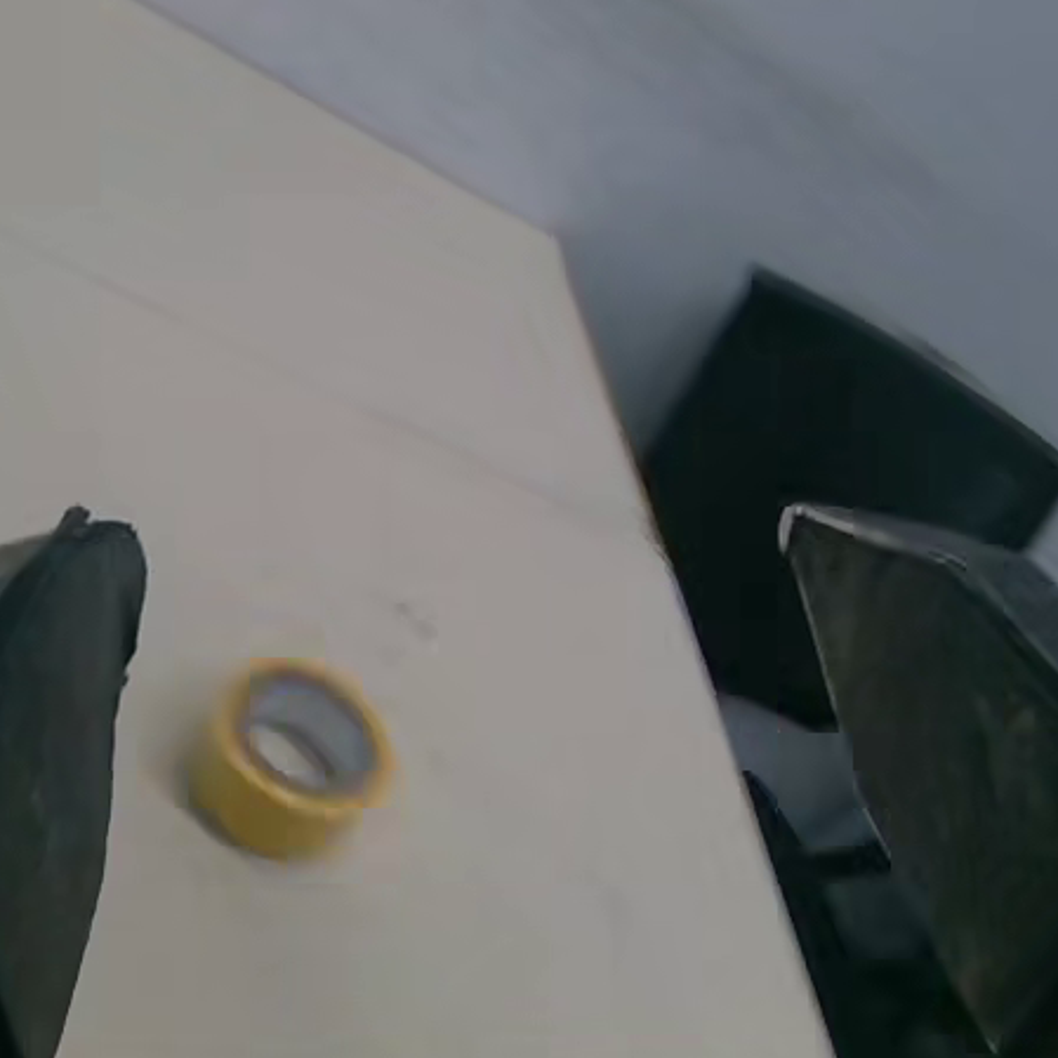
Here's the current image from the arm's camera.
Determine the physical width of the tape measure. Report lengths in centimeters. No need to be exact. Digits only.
4

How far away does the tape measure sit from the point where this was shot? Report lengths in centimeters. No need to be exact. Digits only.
21

